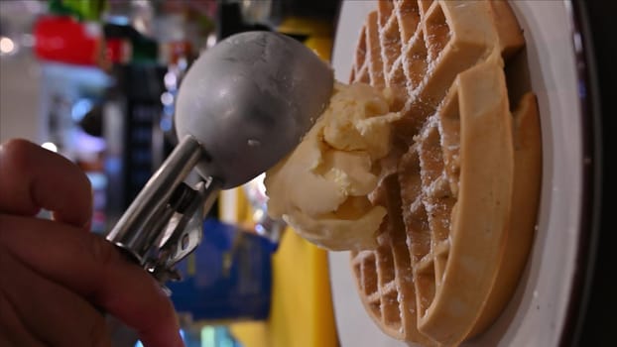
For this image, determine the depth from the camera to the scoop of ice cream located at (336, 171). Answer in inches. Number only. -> 13.7
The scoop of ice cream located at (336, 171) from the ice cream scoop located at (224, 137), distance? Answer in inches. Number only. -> 1.8
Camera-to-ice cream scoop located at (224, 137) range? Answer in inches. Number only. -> 13.7
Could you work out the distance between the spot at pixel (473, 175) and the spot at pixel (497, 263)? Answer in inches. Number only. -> 1.2
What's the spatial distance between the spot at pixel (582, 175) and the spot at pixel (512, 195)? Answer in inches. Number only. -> 1.3
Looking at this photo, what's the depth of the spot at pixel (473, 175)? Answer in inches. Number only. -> 11.8
